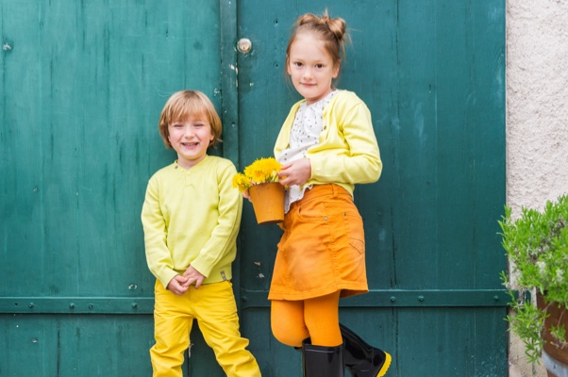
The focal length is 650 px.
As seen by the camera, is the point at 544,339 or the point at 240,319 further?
the point at 240,319

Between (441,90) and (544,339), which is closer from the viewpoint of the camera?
(544,339)

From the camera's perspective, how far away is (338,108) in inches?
97.5

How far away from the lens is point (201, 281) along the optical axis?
8.81ft

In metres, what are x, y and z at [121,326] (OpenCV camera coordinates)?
(-0.74, 0.63, 2.94)

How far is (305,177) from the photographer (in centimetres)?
236

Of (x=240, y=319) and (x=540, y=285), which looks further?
(x=240, y=319)

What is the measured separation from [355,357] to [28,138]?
68.5 inches

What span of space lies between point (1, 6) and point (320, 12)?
1.44 m

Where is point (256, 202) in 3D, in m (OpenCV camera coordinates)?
(-0.10, 0.05, 2.36)

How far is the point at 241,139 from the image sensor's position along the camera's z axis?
114 inches

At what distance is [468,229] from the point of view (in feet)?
9.24

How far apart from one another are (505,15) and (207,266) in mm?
1639

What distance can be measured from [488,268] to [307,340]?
34.5 inches

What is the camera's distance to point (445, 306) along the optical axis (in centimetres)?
282

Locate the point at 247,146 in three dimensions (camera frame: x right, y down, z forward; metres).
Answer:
(-0.16, -0.19, 2.90)

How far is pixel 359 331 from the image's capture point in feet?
9.34

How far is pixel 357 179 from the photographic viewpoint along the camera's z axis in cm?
241

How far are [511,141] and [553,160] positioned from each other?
0.62 ft

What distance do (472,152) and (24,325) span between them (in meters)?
2.15

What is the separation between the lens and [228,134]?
2884 millimetres
